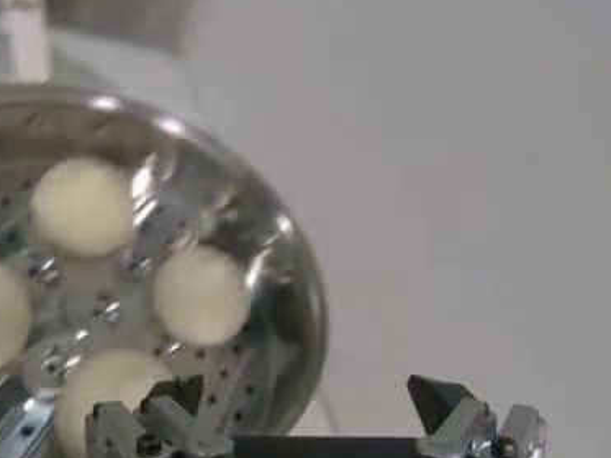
[request] Find the distance between point [22, 244] and the camera.
[reply] 37.6 cm
[request] Distance of point [190, 252] relative to point [567, 76]?
[reply] 30.8 cm
[request] What's the camera depth reading for point [130, 136]?
[reply] 43.6 cm
[request] Which is more close to camera, point [17, 259] or point [488, 89]?
[reply] Point [17, 259]
[request] Less than 60 cm from the camera: is that where point [190, 252] is? (yes/no)
[reply] Yes
[request] how far away is point [130, 136] from point [17, 259]
[reply] 13.3 cm
[request] Checking: how far is point [567, 76] from my camera right now?
[reply] 40.6 cm
[request] What's the camera depth reading for point [572, 22]?
[reply] 40.4 cm
